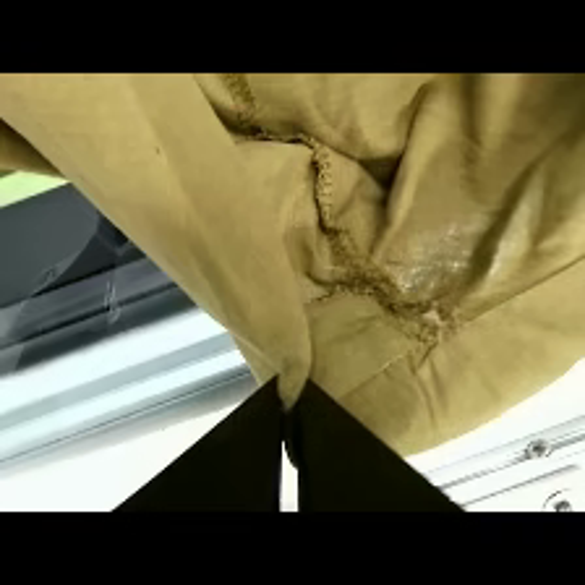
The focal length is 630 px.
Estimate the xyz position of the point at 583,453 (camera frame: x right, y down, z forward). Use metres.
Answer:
(0.136, 0.066, 0.274)

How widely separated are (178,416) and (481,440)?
0.419 feet

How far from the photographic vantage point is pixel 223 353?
0.769 feet

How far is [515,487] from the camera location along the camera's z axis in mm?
276

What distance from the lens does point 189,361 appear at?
0.234m

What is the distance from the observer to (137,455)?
0.251 metres

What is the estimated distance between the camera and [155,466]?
0.254m

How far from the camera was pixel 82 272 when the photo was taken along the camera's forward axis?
8.41 inches

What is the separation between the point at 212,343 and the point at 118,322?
35mm

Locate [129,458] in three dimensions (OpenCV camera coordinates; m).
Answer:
(-0.058, 0.062, 0.251)

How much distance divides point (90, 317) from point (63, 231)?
3.3 centimetres

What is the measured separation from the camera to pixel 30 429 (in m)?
0.240

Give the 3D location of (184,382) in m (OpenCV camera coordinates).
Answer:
(-0.034, 0.030, 0.238)

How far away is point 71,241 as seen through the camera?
0.208m

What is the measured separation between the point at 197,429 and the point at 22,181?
0.372ft

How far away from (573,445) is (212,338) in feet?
0.539

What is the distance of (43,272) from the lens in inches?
8.34
